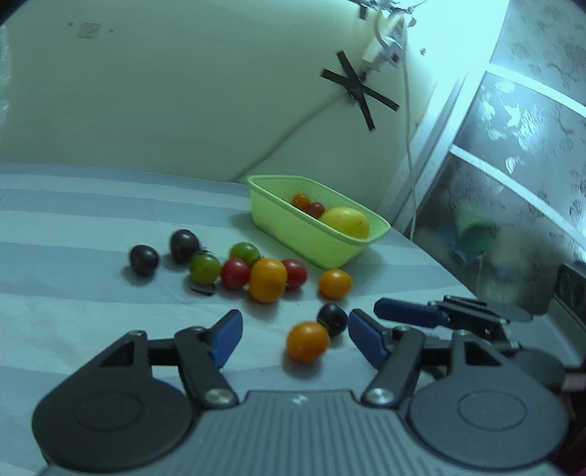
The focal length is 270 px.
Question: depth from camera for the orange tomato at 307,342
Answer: 17.3cm

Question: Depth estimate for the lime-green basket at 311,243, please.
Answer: 29.6cm

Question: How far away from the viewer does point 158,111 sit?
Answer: 33.9cm

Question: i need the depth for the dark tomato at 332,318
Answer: 21.0cm

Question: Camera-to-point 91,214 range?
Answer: 22.3cm

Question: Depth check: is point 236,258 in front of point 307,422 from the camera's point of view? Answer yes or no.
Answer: no

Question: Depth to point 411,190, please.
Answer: 67.4cm

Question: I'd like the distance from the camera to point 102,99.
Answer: 27.8cm

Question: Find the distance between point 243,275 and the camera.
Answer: 21.7cm

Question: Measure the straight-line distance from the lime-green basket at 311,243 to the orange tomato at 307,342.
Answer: 14.1cm

